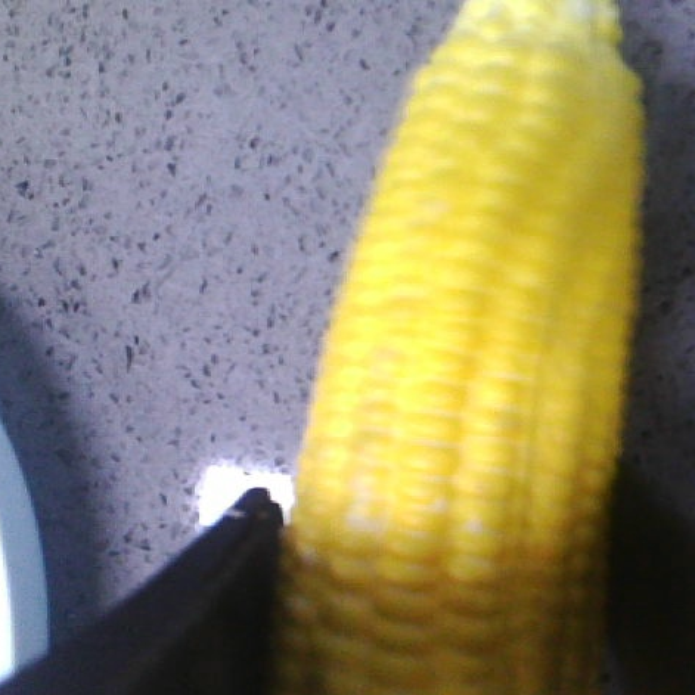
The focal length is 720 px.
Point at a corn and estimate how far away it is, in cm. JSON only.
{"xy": [443, 559], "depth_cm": 8.8}
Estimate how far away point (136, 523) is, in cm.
14.9
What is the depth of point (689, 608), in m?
0.081
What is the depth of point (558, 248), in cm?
9.5
